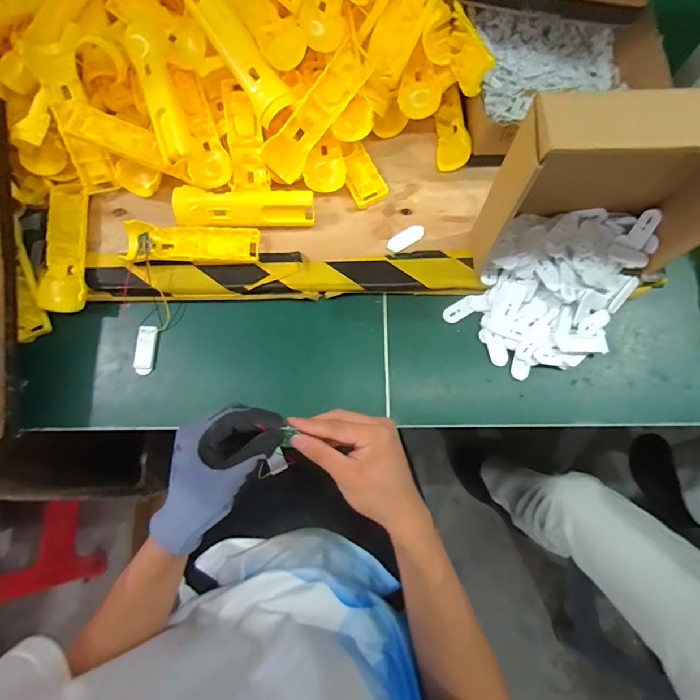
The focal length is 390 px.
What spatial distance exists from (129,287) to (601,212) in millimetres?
556

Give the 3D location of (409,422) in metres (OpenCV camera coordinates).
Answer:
(0.069, 0.084, 0.457)

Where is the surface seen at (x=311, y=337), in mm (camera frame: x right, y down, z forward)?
(-48, -15, 486)

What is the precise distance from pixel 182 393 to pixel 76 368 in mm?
131

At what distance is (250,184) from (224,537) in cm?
45.0

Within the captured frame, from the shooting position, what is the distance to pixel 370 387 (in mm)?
469

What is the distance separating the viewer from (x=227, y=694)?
0.313m

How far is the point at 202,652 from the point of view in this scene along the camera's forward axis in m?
0.362

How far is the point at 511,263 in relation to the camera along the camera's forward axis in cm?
44.6

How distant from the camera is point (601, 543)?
59.3 cm

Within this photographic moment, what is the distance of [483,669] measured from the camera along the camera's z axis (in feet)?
1.230

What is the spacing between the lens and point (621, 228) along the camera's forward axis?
0.454 meters

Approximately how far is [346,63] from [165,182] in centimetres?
26.1

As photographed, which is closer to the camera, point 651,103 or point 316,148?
point 651,103

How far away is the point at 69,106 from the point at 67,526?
91.5 centimetres

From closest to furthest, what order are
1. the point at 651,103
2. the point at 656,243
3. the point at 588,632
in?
the point at 651,103
the point at 656,243
the point at 588,632

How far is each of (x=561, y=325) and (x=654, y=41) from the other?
362 mm

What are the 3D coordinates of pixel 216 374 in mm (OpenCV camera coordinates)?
(-161, 30, 477)

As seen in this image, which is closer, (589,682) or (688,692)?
(688,692)

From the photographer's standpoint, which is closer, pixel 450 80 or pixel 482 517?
pixel 450 80

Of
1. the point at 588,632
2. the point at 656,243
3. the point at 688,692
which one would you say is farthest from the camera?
the point at 588,632

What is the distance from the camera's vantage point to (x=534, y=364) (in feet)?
1.503

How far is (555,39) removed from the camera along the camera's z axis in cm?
53.8
